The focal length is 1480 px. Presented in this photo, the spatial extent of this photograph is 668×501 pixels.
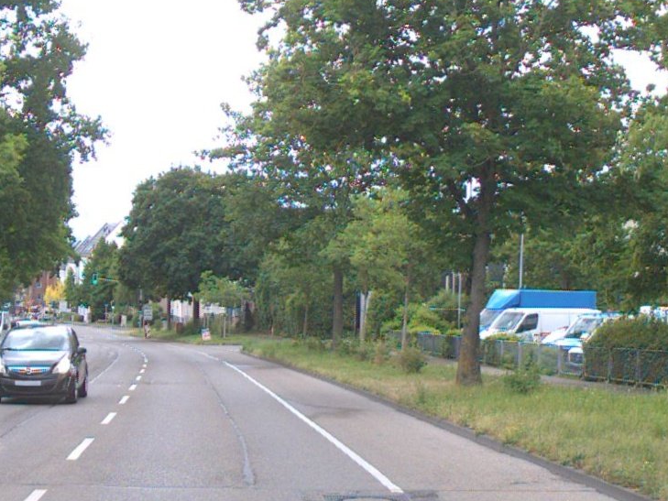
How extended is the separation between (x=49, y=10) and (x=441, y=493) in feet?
183

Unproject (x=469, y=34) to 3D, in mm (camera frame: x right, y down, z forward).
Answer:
(2438, -3714, 27123)

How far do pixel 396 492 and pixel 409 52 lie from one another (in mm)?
16865

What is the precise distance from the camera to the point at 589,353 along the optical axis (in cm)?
4161

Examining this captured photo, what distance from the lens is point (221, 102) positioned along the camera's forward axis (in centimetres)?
5748

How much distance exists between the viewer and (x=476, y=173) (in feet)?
101

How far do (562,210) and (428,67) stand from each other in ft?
20.3

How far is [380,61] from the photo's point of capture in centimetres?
2774

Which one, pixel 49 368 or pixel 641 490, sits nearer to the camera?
pixel 641 490

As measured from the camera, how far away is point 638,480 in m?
13.8

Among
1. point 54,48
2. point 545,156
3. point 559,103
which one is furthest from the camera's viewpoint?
point 54,48

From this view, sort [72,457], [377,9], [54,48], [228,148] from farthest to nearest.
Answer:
[54,48]
[228,148]
[377,9]
[72,457]

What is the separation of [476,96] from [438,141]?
1474mm

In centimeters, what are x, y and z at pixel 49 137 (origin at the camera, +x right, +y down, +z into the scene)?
(-1326, -499, 6851)

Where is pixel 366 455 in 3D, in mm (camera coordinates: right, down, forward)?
(392, 2348, 17680)

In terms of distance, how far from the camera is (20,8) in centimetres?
6569

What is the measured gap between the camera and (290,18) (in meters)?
31.2

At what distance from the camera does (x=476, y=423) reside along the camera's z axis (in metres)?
21.2

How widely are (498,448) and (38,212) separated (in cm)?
5583

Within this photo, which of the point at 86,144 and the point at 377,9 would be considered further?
the point at 86,144

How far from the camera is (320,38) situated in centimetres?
2984

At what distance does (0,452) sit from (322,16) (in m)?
13.7
